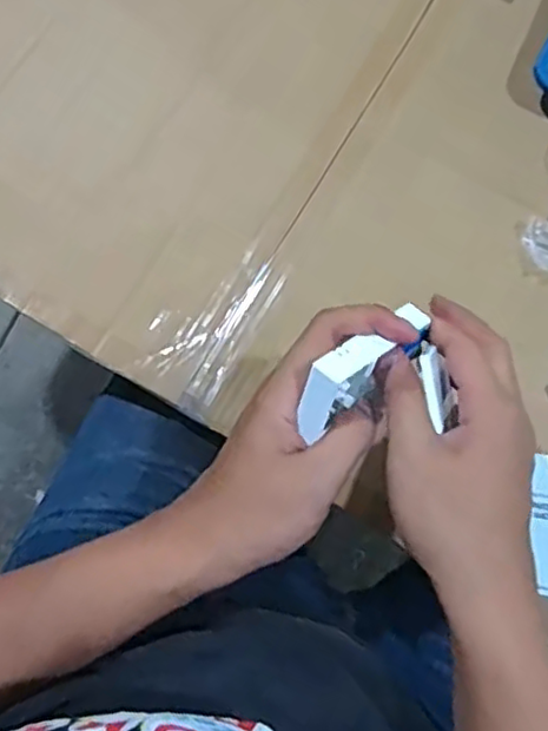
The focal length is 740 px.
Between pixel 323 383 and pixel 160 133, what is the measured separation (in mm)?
328

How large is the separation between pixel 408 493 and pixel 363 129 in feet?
1.085

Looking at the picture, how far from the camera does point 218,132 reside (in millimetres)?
593

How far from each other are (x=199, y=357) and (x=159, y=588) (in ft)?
0.696

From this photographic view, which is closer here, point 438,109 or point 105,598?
point 105,598

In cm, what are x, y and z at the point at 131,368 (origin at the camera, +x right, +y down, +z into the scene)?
(-10.5, 0.1, 55.6)

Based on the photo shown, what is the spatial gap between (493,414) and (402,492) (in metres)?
0.059

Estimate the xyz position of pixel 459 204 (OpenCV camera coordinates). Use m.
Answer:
(0.153, -0.133, 0.597)

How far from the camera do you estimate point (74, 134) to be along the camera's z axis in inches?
23.38

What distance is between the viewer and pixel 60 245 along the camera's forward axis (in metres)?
0.578

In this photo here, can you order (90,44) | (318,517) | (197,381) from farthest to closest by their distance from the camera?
1. (90,44)
2. (197,381)
3. (318,517)

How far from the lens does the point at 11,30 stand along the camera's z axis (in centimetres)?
60.7

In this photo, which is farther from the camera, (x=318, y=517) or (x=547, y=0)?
(x=547, y=0)

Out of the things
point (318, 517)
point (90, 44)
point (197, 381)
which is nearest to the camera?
point (318, 517)

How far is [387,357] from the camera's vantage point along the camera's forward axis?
1.239 feet

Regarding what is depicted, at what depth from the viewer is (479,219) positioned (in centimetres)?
59.2

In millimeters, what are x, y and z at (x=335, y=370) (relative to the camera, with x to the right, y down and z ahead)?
(29, 2, 353)

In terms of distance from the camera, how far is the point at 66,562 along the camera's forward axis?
1.266ft

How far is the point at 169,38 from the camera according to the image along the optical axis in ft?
2.001

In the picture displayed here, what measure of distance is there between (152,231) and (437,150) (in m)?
0.241

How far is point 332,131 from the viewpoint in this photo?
576 mm

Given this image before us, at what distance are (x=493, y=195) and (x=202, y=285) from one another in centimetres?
24.6

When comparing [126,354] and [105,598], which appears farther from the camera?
[126,354]
